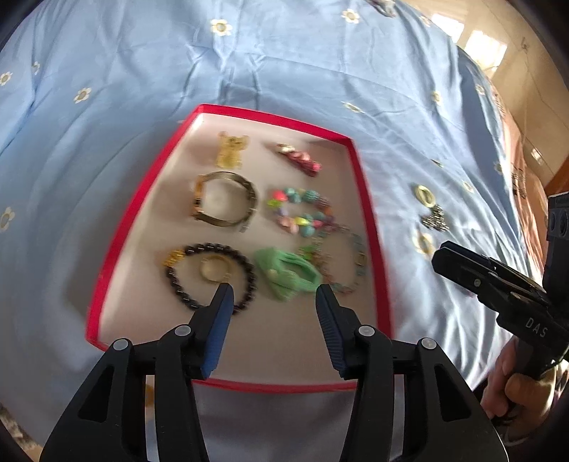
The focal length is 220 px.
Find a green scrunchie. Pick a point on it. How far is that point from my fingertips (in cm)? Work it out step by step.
Where the fingertips would meet: pixel (273, 291), depth ≈ 13.1 cm
Green scrunchie: pixel (285, 283), depth ≈ 15.8 cm
Forward = object depth - fingertip depth = 15.8 - 13.1 = 2.7 cm
Right of the fingertips ≈ 0.8 cm
Down from the fingertips ≈ 0.1 cm
Straight-line distance = sqrt(forward^2 + right^2 + down^2) = sqrt(2.7^2 + 0.8^2 + 0.1^2) = 2.8 cm
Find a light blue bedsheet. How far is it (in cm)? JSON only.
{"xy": [135, 85], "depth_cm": 29.8}
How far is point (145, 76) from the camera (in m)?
0.300
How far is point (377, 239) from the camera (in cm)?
18.4
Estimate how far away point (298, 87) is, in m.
0.367
